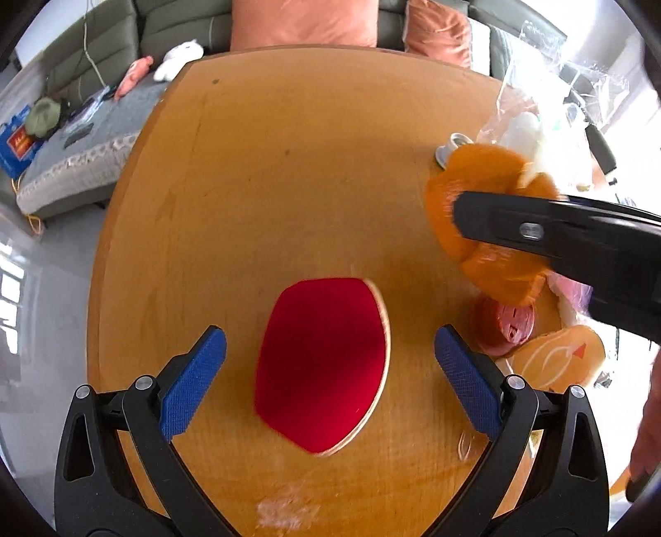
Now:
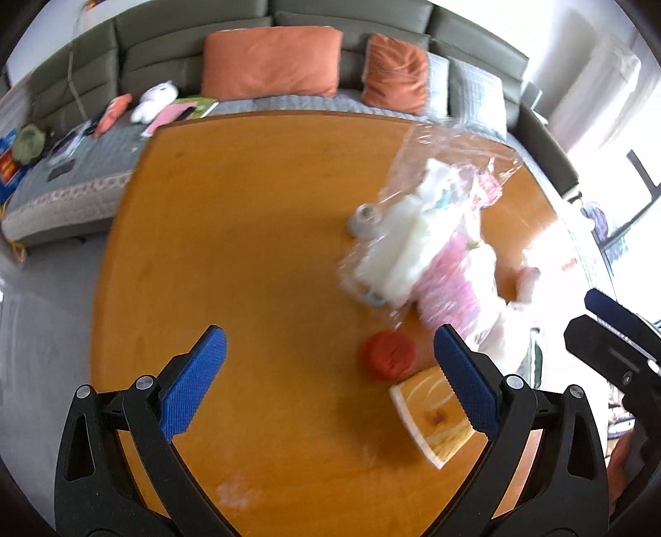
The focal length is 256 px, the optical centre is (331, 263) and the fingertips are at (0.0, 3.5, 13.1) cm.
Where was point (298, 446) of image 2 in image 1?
[376, 446]
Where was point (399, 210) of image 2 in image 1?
[520, 124]
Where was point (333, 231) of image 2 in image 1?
[416, 161]
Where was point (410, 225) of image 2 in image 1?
[534, 143]
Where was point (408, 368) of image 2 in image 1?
[527, 334]
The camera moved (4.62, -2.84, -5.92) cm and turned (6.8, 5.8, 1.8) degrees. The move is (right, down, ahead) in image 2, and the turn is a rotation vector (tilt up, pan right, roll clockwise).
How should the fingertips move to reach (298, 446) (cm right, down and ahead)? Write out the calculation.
In image 1: (376, 446)
Lens distortion: too large to triangulate
Depth: about 16.7 cm
Right of the camera: about -2.7 cm
Down from the camera: about 14.8 cm
From the fingertips = (right, down, depth) - fingertips = (-2.7, 14.8, 16.7) - (0.0, 3.5, 13.1) = (-2.7, 11.3, 3.6) cm
Between the fingers? no
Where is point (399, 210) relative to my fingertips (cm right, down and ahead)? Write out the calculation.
In image 1: (520, 124)
Lens distortion: too large to triangulate
Depth: about 17.3 cm
Right of the camera: about 4.7 cm
Down from the camera: about -3.7 cm
From the fingertips = (right, down, depth) - fingertips = (4.7, -3.7, 17.3) - (0.0, 3.5, 13.1) = (4.7, -7.2, 4.2) cm
Between the fingers? no
